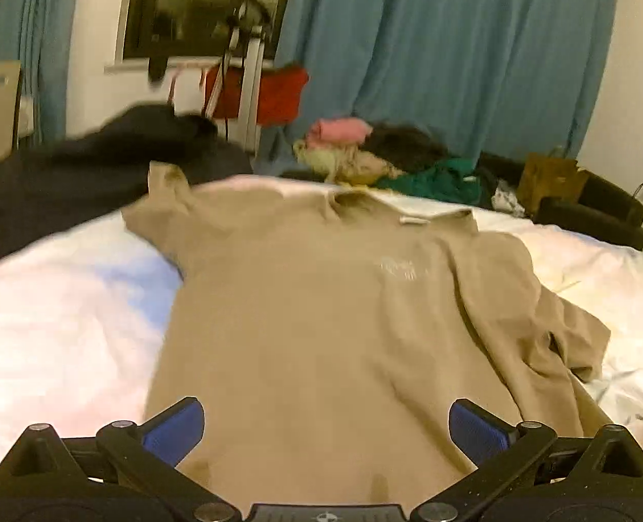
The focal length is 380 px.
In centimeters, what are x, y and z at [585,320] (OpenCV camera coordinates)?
(38.1, 7.3, 45.1)

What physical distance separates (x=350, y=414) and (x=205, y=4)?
1841 mm

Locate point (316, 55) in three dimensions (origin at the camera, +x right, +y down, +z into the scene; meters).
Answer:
(-0.025, -0.836, 1.384)

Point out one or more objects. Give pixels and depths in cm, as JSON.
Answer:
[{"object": "tan short-sleeved cotton T-shirt", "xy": [324, 322], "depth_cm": 35.3}, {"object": "dark navy garment", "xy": [68, 173], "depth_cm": 43.2}]

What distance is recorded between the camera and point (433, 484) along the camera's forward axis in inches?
8.63

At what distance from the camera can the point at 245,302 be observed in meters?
0.356

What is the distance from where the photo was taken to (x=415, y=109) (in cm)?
158.3

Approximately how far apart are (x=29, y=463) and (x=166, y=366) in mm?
214

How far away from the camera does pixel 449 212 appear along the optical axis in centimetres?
68.6

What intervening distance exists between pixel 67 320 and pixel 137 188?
0.791 feet

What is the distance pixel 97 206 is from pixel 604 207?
1.902m

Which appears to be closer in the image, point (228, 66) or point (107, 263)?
point (107, 263)

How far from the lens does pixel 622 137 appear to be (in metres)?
1.450

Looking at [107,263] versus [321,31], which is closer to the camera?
[107,263]

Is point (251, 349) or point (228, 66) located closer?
point (251, 349)

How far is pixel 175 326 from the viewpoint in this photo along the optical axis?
1.002 feet

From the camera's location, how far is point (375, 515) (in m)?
0.055

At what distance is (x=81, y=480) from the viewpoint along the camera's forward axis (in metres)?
0.056
